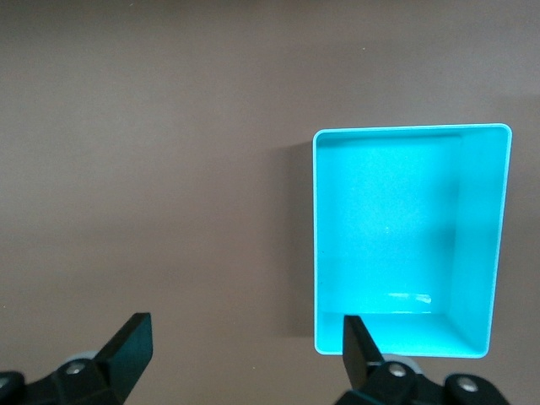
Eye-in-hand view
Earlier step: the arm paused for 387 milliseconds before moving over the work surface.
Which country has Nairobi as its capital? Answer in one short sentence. Nairobi is the capital of Kenya.
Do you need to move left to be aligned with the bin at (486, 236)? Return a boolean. false
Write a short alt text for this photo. Empty blue bin near a robot gripper
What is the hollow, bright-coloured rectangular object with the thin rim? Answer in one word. Bin
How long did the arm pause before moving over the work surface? The arm paused for 387 milliseconds.
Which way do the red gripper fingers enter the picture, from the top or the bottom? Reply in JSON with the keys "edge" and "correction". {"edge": "bottom", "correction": "The gripper fingers are black, not red."}
